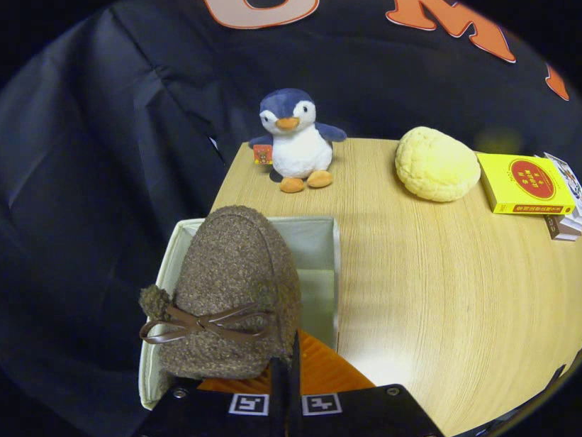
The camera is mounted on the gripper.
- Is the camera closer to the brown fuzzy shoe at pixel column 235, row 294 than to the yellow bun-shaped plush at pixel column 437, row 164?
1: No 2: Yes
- 2: Yes
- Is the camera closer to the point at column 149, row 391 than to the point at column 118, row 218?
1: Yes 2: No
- 1: Yes
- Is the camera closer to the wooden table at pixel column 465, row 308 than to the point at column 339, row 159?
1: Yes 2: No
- 1: Yes
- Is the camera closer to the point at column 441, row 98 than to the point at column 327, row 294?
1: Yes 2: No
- 2: No
